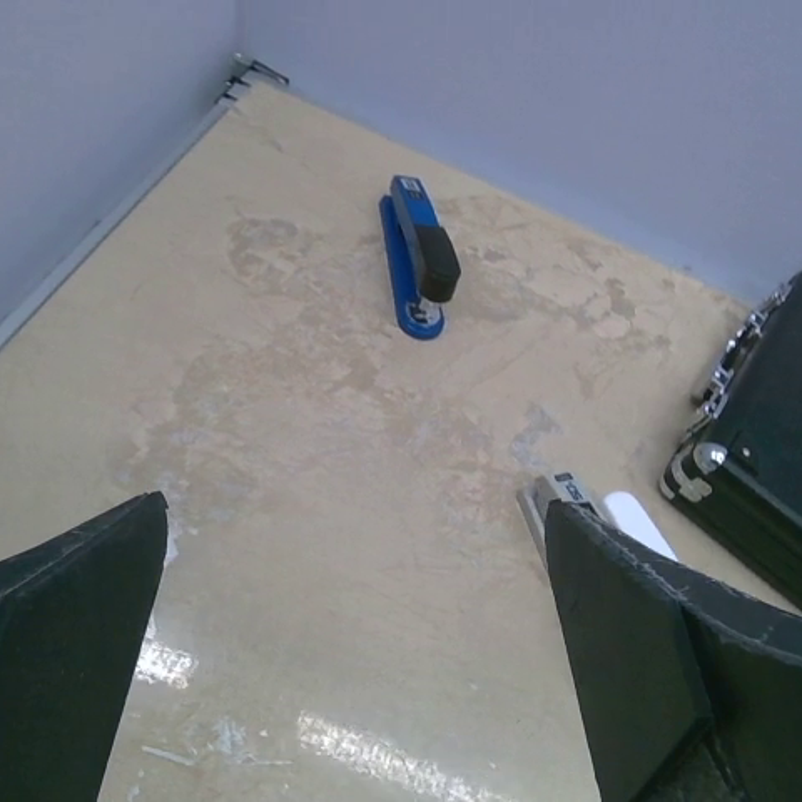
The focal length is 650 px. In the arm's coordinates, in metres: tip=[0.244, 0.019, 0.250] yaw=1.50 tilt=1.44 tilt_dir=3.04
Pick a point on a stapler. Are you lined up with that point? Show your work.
Stapler: at (423, 263)
Spot straight below the gripper: (262, 701)
Error right in the picture ≈ 0.081 m
Error up in the picture ≈ 0.284 m
Picture right, in the arm's axes = (cos(yaw), sin(yaw)) = (cos(1.50), sin(1.50)) = (0.071, 0.997)
Picture up, in the arm's axes = (-sin(yaw), cos(yaw)) = (-0.997, 0.071)
Move = error right · picture right + error up · picture up = 0.081 · (0.071, 0.997) + 0.284 · (-0.997, 0.071) = (-0.277, 0.101) m
New position = tip + move = (0.244, 0.019) + (-0.277, 0.101) = (-0.033, 0.120) m
Distance to move = √((-0.277)² + 0.101²) = 0.295 m
Lined up (within 0.02 m)? 0.295 ≥ 0.02, so no
